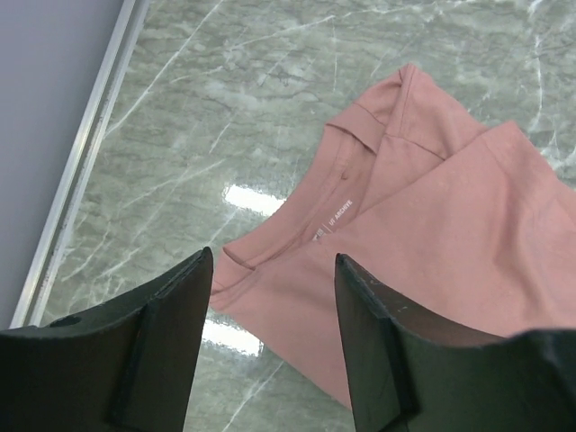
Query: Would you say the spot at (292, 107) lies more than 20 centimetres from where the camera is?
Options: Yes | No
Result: Yes
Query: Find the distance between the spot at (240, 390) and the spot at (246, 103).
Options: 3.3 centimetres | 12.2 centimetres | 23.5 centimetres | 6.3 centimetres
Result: 23.5 centimetres
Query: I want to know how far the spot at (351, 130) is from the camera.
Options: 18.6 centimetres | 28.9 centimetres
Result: 28.9 centimetres
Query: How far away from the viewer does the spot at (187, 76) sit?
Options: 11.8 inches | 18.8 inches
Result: 11.8 inches
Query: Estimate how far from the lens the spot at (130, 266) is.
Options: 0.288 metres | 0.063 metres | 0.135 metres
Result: 0.288 metres
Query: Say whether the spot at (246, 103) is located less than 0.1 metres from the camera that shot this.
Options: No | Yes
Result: No
